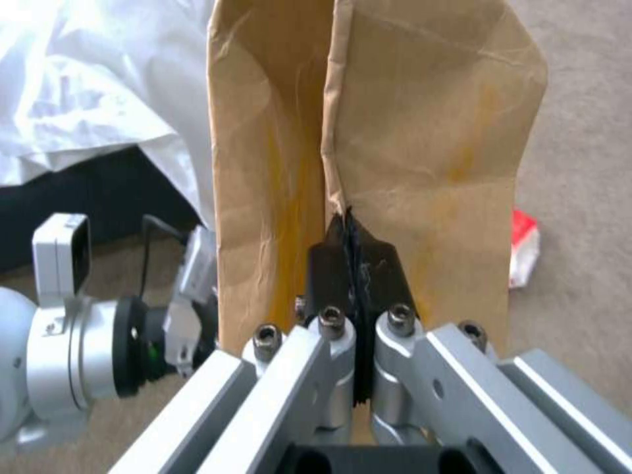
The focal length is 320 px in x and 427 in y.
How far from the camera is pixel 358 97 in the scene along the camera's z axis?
14.7 cm

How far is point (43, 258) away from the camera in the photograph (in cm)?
25.7

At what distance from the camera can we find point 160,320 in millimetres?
300

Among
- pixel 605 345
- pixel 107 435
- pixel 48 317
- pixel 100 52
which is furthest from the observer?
pixel 107 435

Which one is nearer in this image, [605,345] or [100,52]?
[100,52]

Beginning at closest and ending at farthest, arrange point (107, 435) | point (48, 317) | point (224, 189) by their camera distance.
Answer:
point (224, 189), point (48, 317), point (107, 435)

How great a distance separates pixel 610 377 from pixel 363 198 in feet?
1.96

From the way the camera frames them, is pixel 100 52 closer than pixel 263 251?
No

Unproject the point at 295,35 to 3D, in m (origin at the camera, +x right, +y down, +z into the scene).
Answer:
(-0.010, -0.072, 0.151)

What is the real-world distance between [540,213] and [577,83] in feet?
1.04

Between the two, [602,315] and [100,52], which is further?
[602,315]

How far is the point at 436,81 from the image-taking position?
0.15m

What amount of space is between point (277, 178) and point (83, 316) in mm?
235

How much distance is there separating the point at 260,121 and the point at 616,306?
27.20 inches

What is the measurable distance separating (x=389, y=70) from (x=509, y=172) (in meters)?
0.07

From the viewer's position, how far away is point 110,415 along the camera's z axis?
2.370ft

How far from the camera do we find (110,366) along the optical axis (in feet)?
0.91

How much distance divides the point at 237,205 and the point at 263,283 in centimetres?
2.9

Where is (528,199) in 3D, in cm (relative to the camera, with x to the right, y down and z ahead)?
(45.1, -6.3, 67.8)

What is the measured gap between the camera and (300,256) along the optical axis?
17.1 centimetres

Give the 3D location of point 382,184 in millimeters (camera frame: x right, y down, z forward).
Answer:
(33, -20, 160)

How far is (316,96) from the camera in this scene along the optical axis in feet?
0.55

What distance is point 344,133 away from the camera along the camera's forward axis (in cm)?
15.2
